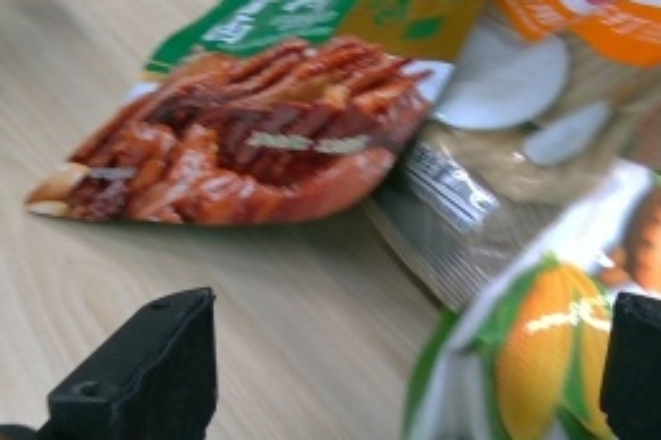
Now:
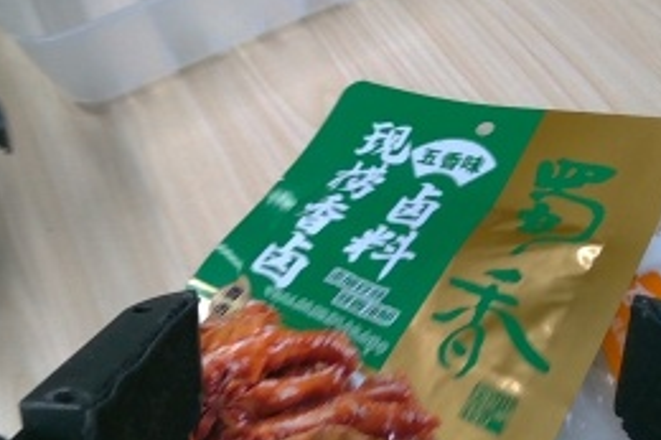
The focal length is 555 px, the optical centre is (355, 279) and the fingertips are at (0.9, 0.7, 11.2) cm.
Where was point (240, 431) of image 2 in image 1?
[212, 108]
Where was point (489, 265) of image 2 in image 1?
out of view
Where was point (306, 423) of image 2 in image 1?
[271, 93]
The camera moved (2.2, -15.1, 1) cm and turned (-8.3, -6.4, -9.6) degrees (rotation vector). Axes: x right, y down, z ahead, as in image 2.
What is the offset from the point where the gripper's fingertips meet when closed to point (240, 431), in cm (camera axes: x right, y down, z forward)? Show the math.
Same point in image 1: (212, 108)
Lens distortion: small
With the camera's turn undone = (212, 108) rotated by (8.3, 6.4, 9.6) degrees = (308, 2)
Disparity in y = 2 - 431 = -429 px
Pixels from centre = 2 - 279 = -277 px
Depth = (focal length * move down - pixels from centre * move ahead) / disparity = (555 * (-15.1) - (-277) * 1) / (-429) = (-8380.5 - (-277)) / (-429) = -8103.5 / (-429) = 18.9 cm
Right of the camera = (x - centre x) * depth / focal length = (240 - 355) * 18.9 / 555 = -3.9 cm
Down from the camera = (y - centre y) * depth / focal length = (431 - 279) * 18.9 / 555 = 5.2 cm
Offset = (right, down, depth) - fingertips = (-3.9, 5.2, 18.9) - (0.9, 0.7, 11.2) = (-4.8, 4.5, 7.7) cm
If I closed now, would that point be between the fingertips? no
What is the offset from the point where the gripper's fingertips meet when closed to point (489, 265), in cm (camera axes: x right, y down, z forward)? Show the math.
Same point in image 1: out of view, so can't triangulate
Depth by eye ≈ 19.8 cm
Right of the camera = (x - centre x) * depth / focal length = (489 - 355) * 19.8 / 555 = 4.8 cm
Down from the camera = (y - centre y) * depth / focal length = (265 - 279) * 19.8 / 555 = -0.5 cm
Offset = (right, down, depth) - fingertips = (4.8, -0.5, 19.8) - (0.9, 0.7, 11.2) = (3.9, -1.2, 8.6) cm
If I closed now, would that point be between the fingertips? no
